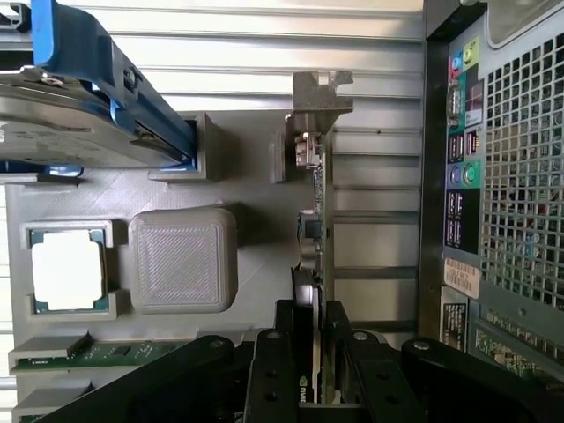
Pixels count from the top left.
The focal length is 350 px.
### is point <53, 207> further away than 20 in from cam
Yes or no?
no

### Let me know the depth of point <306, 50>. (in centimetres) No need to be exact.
approx. 24 cm

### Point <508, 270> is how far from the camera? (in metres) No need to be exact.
approx. 0.17 m

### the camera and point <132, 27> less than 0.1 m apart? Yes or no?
no

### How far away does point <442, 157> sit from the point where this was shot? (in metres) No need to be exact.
approx. 0.23 m

